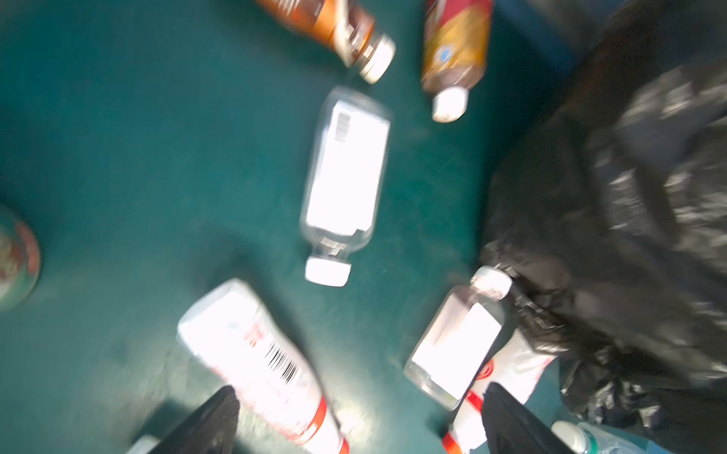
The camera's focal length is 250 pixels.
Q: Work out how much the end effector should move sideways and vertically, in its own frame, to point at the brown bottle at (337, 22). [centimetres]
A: Move the gripper 1.5 centimetres to the left and 14.9 centimetres up.
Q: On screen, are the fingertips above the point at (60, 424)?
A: Yes.
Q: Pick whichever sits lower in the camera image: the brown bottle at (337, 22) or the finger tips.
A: The finger tips are lower in the camera image.
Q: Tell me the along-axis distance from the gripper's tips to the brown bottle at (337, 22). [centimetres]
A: 21.0 centimetres in the pointing direction.
